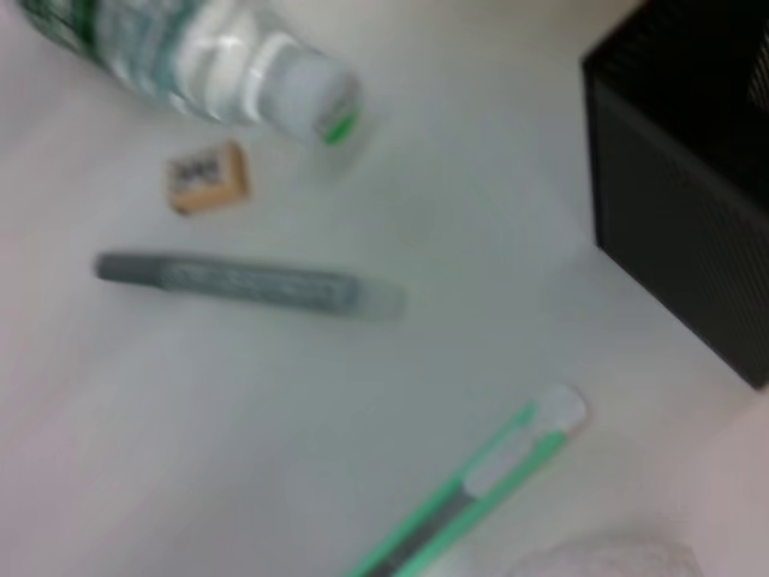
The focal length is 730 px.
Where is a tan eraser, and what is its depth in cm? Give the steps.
Location: (207, 179)
Endpoints: (169, 192), (245, 167)
Size in the image = √((245 − 169)² + (192 − 167)²) = 80 px
True size ≈ 3.3 cm
Distance = focal length × true size ÷ size in the image = 730 × 3.3 ÷ 80 = 30.1 cm
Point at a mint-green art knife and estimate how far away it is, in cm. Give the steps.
Location: (541, 429)
Endpoints: (454, 476), (489, 512)
Size in the image = √((489 − 454)² + (512 − 476)²) = 50 px
True size ≈ 1.6 cm
Distance = focal length × true size ÷ size in the image = 730 × 1.6 ÷ 50 = 23.4 cm
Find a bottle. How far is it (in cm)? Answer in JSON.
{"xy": [166, 42], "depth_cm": 27.0}
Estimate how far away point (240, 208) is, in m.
0.305
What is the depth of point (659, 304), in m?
0.249
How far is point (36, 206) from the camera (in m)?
0.335
